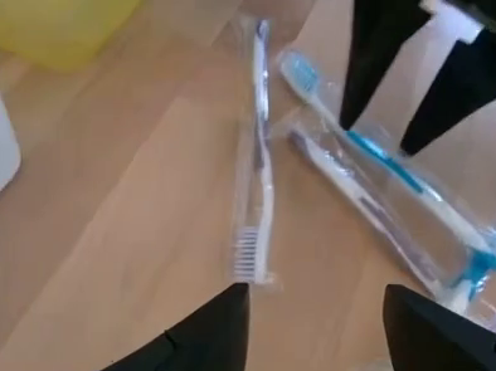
Relative to the jaws, the side-to-side position of the purple toothbrush at (266, 189) is 0.017 m to the left.
The purple toothbrush at (266, 189) has a depth from the camera of 0.229 m.
